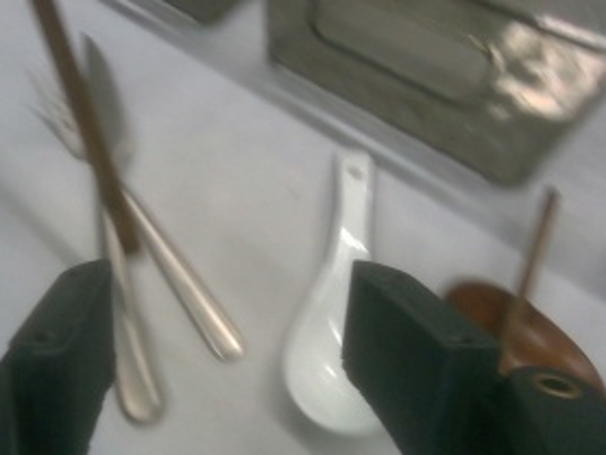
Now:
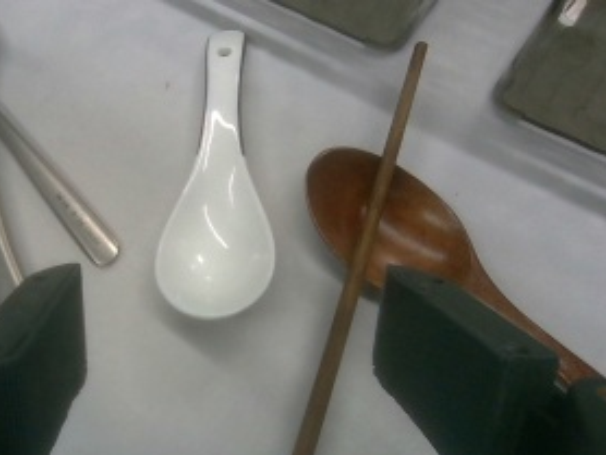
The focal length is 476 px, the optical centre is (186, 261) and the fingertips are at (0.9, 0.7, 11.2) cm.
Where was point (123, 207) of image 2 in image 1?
[246, 305]
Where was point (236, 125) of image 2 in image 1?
[367, 243]
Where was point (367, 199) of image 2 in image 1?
[496, 330]
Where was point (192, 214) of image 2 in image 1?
[319, 322]
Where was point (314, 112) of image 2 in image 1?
[438, 238]
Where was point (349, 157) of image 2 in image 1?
[481, 290]
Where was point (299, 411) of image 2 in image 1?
out of view
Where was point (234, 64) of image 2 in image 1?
[364, 184]
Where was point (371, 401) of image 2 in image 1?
out of view
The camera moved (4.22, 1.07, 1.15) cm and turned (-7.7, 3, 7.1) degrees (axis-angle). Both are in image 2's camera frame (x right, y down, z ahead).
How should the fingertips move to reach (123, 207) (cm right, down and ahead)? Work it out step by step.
Match in image 1: (246, 305)
Lens distortion: small
Corrected for the turn = (246, 305) rotated by (7.7, -3, -7.1) degrees = (222, 235)
Parallax in x = 222 - 123 = 99 px
Pixels from centre = 222 - 186 = 36 px
Depth = (focal length * move right - pixels from centre * move ahead) / parallax = (476 * 4.22 - 36 * 1.15) / 99 = (2008.72 - 41.4) / 99 = 1967.32 / 99 = 19.9 cm
Right of the camera = (x - centre x) * depth / focal length = (123 - 186) * 19.9 / 476 = -2.6 cm
Down from the camera = (y - centre y) * depth / focal length = (207 - 261) * 19.9 / 476 = -2.3 cm
Offset = (right, down, depth) - fingertips = (-2.6, -2.3, 19.9) - (0.9, 0.7, 11.2) = (-3.5, -3.0, 8.7) cm
If I closed now, would that point be between the fingertips? no
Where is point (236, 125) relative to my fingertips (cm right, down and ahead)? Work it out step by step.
Match in image 1: (367, 243)
Lens distortion: small
Corrected for the turn = (367, 243) rotated by (7.7, -3, -7.1) degrees = (334, 158)
Parallax in x = 334 - 236 = 98 px
Pixels from centre = 334 - 186 = 148 px
Depth = (focal length * move right - pixels from centre * move ahead) / parallax = (476 * 4.22 - 148 * 1.15) / 98 = (2008.72 - 170.2) / 98 = 1838.52 / 98 = 18.8 cm
Right of the camera = (x - centre x) * depth / focal length = (236 - 186) * 18.8 / 476 = 2.0 cm
Down from the camera = (y - centre y) * depth / focal length = (125 - 261) * 18.8 / 476 = -5.4 cm
Offset = (right, down, depth) - fingertips = (2.0, -5.4, 18.8) - (0.9, 0.7, 11.2) = (1.1, -6.1, 7.6) cm
If I closed now, would that point be between the fingertips? no
